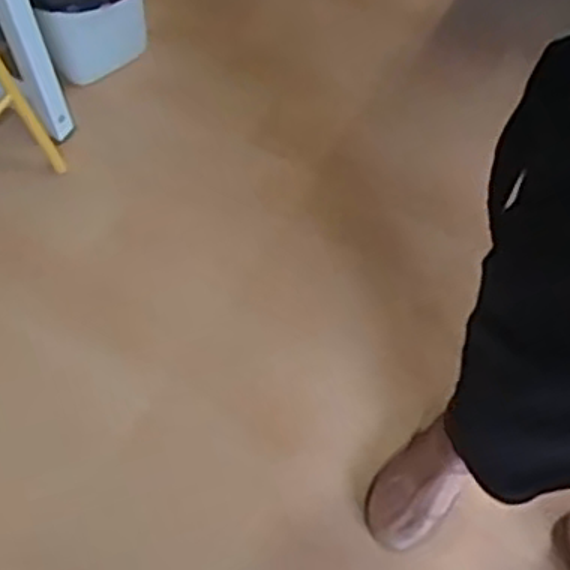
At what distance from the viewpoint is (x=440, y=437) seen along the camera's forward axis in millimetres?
1272

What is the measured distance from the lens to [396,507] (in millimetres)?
1254

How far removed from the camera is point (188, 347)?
53.29 inches

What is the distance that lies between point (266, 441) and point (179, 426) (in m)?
0.129

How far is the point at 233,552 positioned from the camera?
49.00 inches

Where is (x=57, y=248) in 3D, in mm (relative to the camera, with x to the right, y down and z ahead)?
(-389, -63, 1465)

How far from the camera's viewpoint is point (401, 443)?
51.63 inches

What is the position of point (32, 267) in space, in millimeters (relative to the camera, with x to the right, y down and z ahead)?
(-427, -29, 1446)

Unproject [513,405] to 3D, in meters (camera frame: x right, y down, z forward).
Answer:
(0.164, 0.085, 0.658)

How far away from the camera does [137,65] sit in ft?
5.503

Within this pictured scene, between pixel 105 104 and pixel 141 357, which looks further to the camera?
pixel 105 104

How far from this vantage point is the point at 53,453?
1289 millimetres

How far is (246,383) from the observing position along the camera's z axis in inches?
52.26

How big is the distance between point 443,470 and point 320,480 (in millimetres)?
176

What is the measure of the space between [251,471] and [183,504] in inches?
4.16

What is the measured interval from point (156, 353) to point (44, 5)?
0.613 meters

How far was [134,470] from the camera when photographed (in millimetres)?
1280

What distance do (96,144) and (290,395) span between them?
61.2 cm

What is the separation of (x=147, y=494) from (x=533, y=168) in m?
0.879

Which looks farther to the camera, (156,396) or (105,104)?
(105,104)
